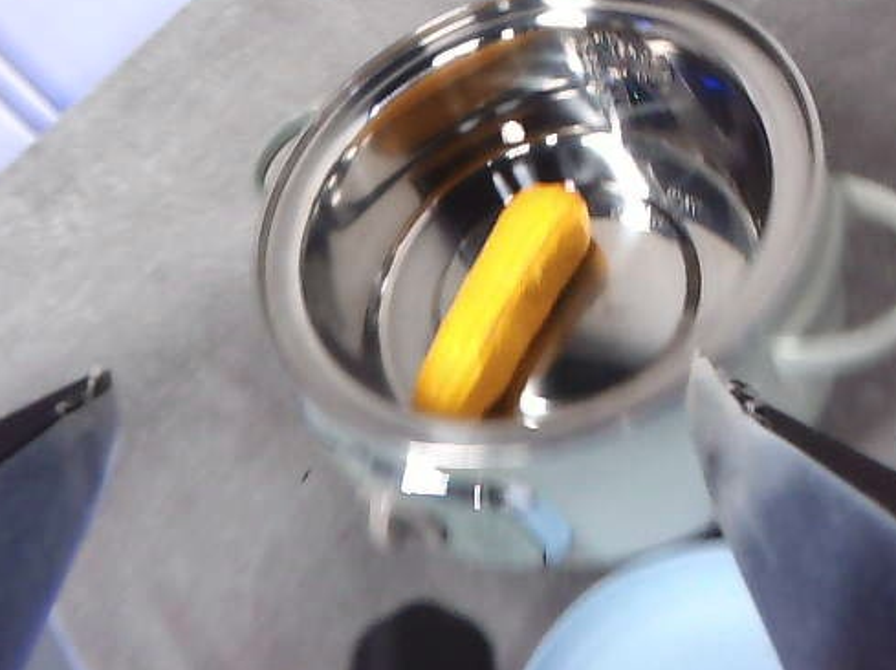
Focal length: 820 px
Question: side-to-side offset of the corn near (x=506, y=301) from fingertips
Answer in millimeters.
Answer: Right 44 mm.

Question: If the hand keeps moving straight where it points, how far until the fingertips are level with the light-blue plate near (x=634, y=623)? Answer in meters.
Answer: Approximately 0.144 m.

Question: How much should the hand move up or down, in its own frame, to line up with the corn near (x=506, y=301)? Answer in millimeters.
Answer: Down 89 mm.

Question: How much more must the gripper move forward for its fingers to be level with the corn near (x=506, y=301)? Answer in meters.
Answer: Approximately 0.217 m.

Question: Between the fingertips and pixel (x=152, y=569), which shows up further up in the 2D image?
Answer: The fingertips.

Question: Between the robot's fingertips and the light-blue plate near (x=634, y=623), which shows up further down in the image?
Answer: The light-blue plate near (x=634, y=623).

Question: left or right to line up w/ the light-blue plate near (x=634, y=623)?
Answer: Right.

